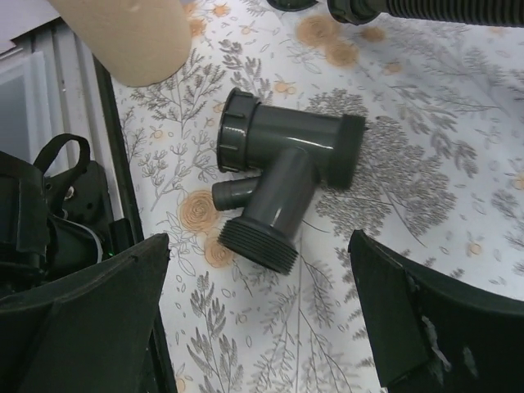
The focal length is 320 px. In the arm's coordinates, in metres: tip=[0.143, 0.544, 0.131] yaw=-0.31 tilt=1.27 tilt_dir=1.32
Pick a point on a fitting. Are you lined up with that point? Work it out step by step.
Fitting: at (260, 235)
Going straight down, the gripper lands at: (279, 269)
Error right in the picture ≈ -0.011 m
Error up in the picture ≈ 0.020 m
Picture right, in the arm's axes = (cos(yaw), sin(yaw)) = (cos(-0.31), sin(-0.31)) = (0.952, -0.305)
Picture up, in the arm's axes = (-sin(yaw), cos(yaw)) = (0.305, 0.952)
Move = error right × picture right + error up × picture up = -0.011 × (0.952, -0.305) + 0.020 × (0.305, 0.952) = (-0.004, 0.022) m
Goal = tip + move = (0.143, 0.544) + (-0.004, 0.022) = (0.139, 0.566) m
Length of the move = √((-0.004)² + 0.022²) = 0.022 m
Lined up (within 0.02 m)? 0.022 ≥ 0.02, so no
